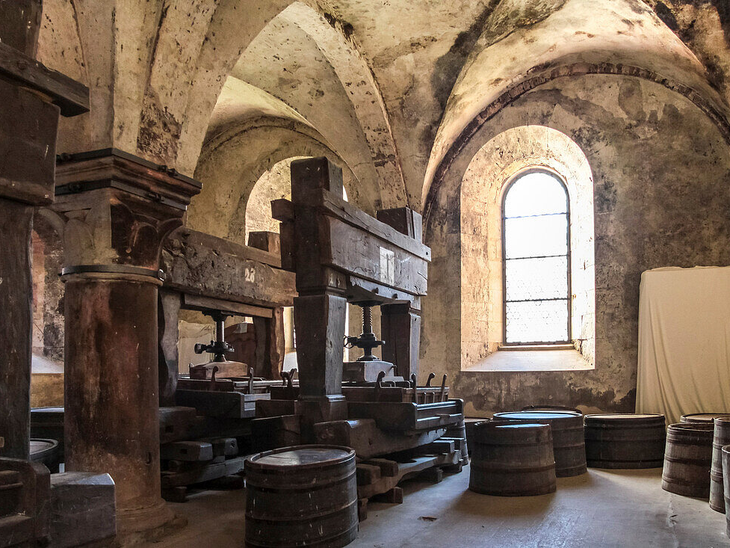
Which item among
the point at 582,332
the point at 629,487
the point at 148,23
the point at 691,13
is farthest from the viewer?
the point at 582,332

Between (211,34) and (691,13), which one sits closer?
(211,34)

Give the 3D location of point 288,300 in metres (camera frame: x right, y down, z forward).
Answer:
(-0.92, 0.31, 7.72)

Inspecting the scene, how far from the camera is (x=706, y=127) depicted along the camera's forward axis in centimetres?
925

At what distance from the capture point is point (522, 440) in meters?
5.40

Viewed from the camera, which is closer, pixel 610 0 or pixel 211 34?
pixel 211 34

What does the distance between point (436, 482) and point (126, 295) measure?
11.2ft

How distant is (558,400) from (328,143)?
5.90m

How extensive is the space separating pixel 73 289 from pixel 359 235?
2.43 meters

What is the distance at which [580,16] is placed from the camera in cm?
889

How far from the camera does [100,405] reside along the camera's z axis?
435cm

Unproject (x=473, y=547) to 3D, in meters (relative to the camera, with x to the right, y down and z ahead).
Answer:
(0.67, 1.70, 4.02)

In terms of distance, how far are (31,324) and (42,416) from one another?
3326mm

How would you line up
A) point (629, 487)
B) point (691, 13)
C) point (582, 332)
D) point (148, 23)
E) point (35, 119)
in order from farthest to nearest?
point (582, 332), point (691, 13), point (629, 487), point (148, 23), point (35, 119)

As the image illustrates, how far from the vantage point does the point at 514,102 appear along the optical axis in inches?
417

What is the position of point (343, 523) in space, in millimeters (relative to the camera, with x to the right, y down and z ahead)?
(-133, 1534, 3975)

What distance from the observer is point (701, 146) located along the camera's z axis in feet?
30.4

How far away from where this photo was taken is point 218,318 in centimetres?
694

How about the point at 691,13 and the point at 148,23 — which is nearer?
the point at 148,23

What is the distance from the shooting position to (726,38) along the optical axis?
316 inches

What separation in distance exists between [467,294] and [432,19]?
169 inches

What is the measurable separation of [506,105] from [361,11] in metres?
3.32

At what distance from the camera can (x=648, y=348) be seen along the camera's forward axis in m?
9.13
